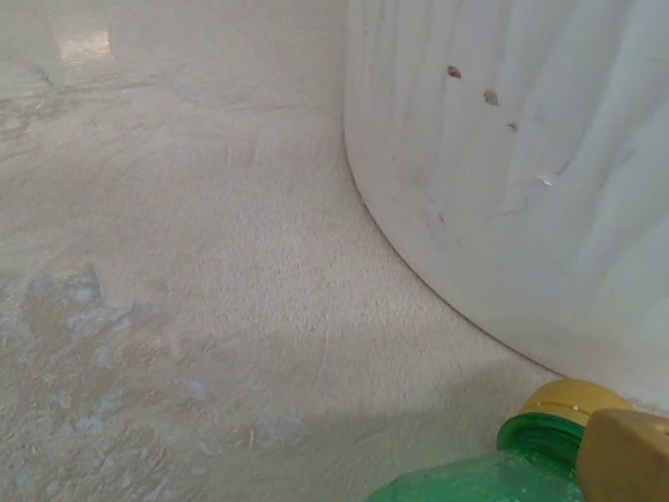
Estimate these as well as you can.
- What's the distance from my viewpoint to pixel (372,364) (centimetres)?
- roughly 18.2 cm
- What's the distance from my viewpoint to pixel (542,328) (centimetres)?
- roughly 17.4 cm
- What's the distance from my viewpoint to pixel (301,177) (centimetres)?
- roughly 22.3 cm
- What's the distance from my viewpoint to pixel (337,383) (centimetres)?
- roughly 17.7 cm
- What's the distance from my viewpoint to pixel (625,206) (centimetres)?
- roughly 12.8 cm
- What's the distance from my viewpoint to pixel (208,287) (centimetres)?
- roughly 19.2 cm
